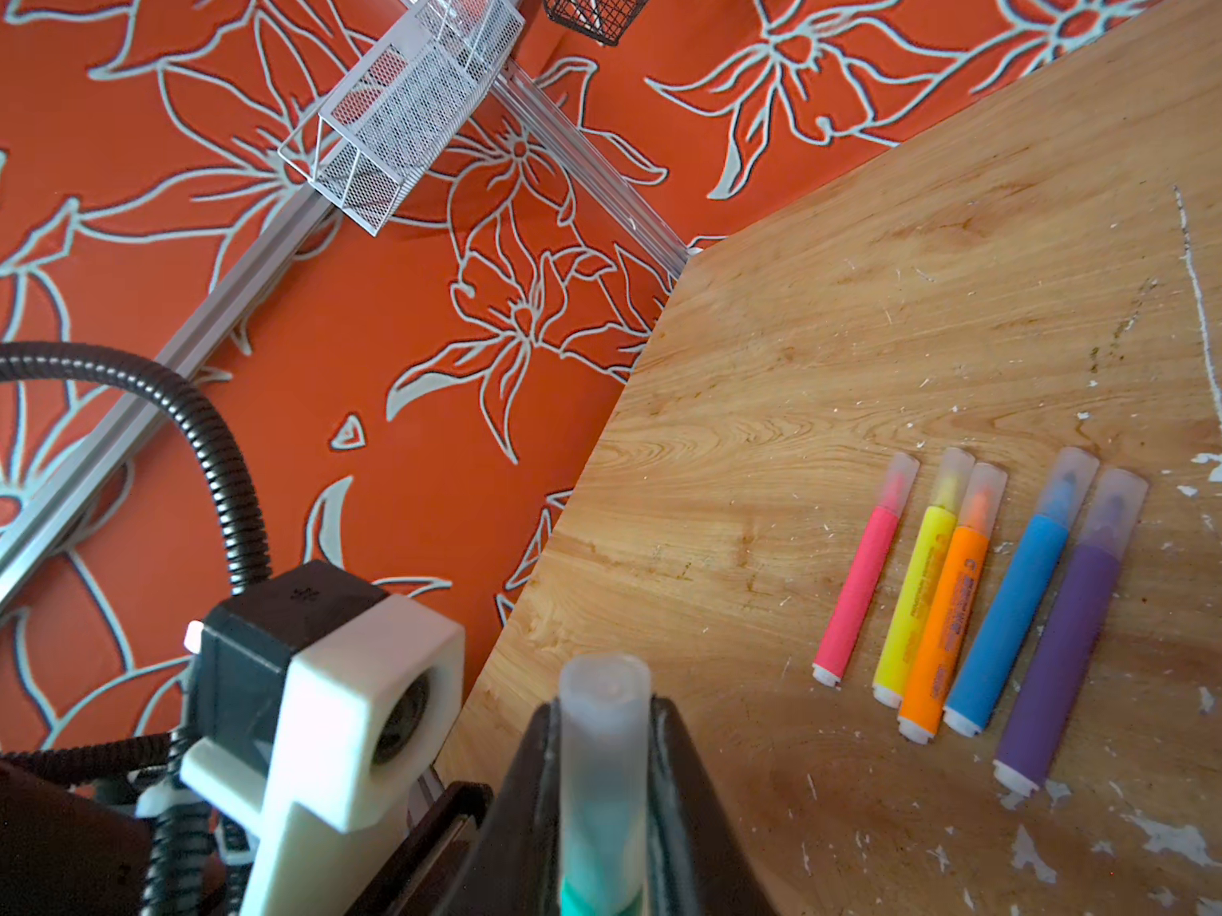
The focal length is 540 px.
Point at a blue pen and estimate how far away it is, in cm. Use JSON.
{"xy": [998, 645], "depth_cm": 23.4}
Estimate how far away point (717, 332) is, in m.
0.620
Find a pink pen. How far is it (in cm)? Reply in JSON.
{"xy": [854, 602], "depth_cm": 29.8}
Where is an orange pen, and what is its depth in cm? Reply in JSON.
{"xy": [934, 671], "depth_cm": 24.7}
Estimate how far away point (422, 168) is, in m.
0.581
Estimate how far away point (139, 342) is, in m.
0.521
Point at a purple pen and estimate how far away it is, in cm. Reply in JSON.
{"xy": [1056, 674], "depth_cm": 21.3}
